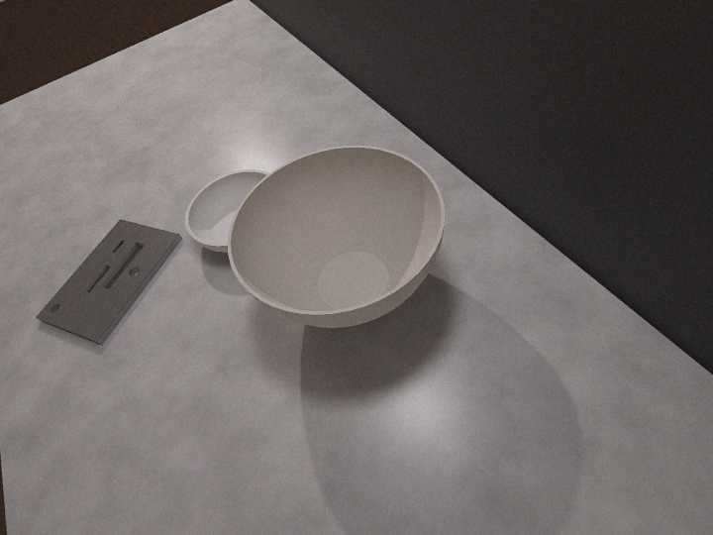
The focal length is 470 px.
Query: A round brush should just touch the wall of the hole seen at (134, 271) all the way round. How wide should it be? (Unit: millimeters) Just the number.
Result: 16
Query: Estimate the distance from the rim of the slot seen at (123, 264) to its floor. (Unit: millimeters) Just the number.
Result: 7
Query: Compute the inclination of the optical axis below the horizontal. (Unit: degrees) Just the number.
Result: 53
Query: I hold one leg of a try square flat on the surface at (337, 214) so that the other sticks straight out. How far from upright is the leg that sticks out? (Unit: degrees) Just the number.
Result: 53
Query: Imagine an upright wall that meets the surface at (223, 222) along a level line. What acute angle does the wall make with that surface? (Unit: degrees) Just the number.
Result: 90
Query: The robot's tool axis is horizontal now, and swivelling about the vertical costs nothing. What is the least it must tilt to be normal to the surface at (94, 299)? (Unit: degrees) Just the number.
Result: 90
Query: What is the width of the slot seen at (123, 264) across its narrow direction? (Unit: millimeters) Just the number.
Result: 17
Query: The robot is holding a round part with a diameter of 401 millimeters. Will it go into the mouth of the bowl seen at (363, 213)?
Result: No.
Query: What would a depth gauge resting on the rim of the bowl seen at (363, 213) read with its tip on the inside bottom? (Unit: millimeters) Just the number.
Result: 118
